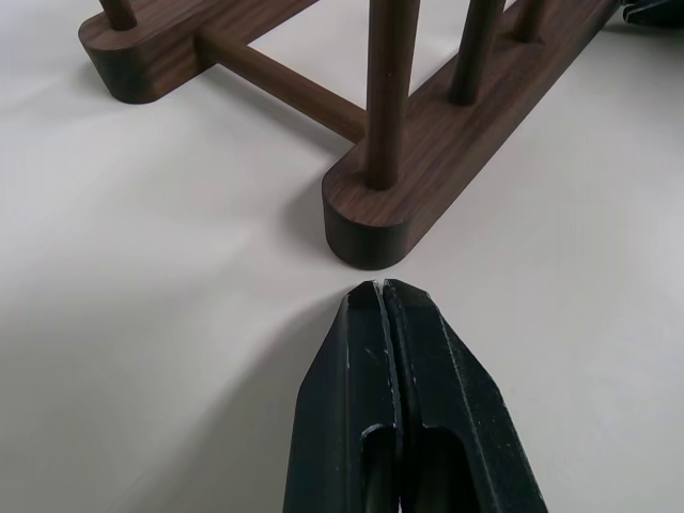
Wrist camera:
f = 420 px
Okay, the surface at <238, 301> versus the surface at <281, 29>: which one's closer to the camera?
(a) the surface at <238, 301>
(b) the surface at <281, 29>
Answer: (a)
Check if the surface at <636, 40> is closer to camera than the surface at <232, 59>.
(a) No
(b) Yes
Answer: (a)
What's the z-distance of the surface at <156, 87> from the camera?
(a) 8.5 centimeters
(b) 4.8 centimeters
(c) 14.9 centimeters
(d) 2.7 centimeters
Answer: (c)
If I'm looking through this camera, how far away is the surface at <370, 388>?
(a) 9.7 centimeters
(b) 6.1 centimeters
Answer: (b)
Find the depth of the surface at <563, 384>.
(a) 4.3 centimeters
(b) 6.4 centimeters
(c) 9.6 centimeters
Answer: (c)
